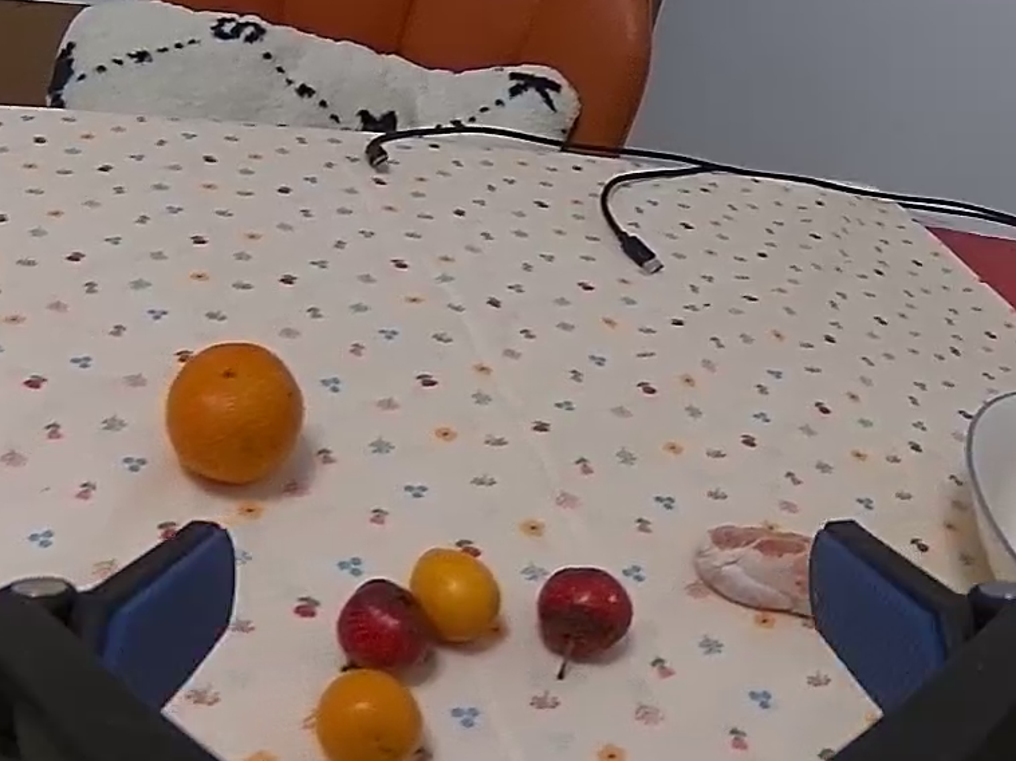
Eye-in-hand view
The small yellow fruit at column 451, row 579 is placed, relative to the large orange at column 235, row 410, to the right in this shot.
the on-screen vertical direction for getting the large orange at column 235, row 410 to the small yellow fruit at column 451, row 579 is down
